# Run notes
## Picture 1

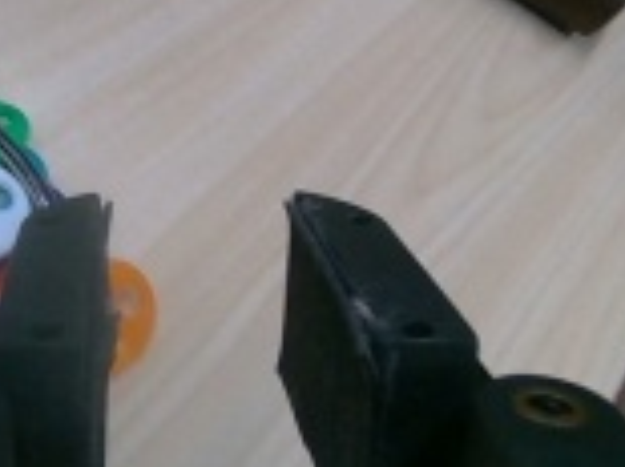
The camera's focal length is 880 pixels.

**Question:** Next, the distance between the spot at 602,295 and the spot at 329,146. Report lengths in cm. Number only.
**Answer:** 8.7

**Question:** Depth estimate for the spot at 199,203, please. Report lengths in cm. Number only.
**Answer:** 20.1

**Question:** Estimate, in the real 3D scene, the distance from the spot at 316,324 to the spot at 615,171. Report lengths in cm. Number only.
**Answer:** 20.9

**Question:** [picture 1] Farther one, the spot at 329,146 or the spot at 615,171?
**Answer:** spot at 615,171

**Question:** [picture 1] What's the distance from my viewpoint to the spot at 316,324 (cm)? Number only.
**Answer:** 9.4

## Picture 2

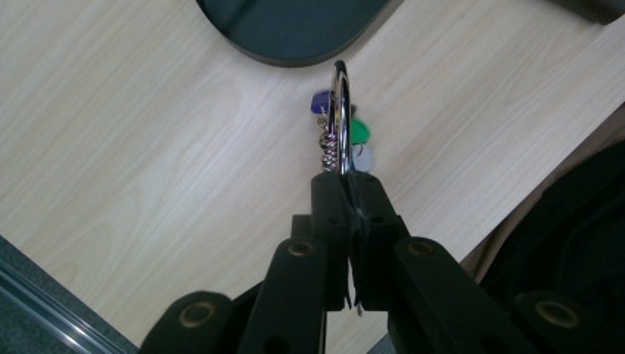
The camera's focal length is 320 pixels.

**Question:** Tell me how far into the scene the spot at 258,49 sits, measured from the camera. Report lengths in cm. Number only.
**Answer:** 26.2

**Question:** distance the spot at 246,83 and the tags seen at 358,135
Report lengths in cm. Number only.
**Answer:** 10.2

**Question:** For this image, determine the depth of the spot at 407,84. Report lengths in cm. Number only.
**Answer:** 26.7

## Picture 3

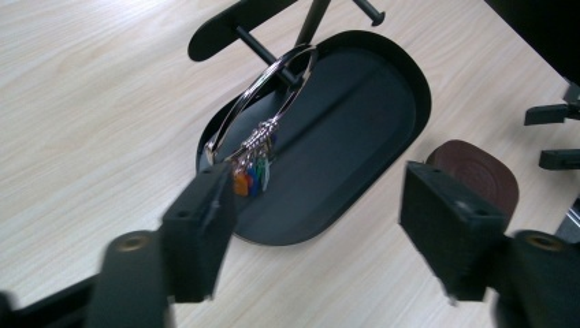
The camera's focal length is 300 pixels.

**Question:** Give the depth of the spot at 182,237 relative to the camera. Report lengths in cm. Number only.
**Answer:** 6.9

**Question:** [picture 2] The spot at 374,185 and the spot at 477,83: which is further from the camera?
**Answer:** spot at 477,83

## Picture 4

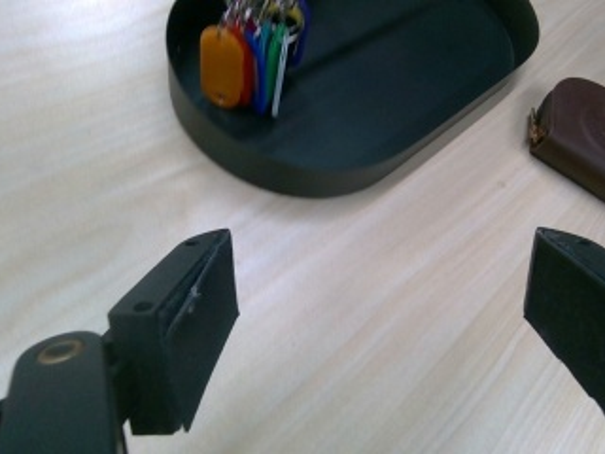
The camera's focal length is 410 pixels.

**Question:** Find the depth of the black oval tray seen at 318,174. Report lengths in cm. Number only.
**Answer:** 20.1

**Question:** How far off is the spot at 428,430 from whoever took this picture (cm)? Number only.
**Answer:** 18.5

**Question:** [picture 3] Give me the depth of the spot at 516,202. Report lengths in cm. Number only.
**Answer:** 33.0

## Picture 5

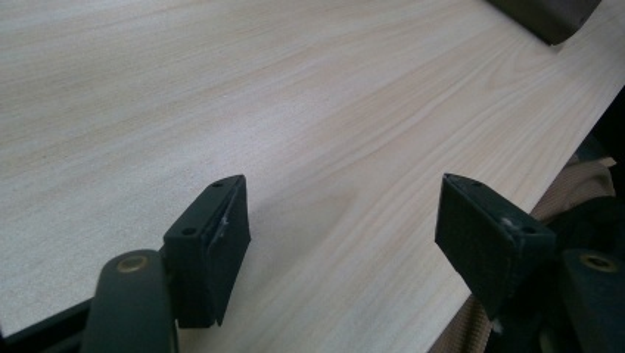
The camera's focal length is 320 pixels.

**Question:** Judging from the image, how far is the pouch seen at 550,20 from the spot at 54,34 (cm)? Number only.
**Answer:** 31.4

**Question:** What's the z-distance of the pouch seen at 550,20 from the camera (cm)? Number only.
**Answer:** 24.2

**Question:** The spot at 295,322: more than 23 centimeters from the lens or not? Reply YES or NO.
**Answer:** NO

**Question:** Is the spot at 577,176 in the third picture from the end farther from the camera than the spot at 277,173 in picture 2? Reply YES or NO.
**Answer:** YES

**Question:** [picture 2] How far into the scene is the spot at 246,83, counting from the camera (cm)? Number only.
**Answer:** 26.6

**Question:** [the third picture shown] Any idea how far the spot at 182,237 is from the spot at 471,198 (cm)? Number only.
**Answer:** 7.2

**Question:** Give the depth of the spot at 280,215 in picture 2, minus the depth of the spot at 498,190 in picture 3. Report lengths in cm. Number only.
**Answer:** -5.2

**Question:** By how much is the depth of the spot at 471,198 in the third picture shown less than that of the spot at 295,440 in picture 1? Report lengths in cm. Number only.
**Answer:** 11.5

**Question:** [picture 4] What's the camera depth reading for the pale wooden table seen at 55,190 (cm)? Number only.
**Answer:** 19.9

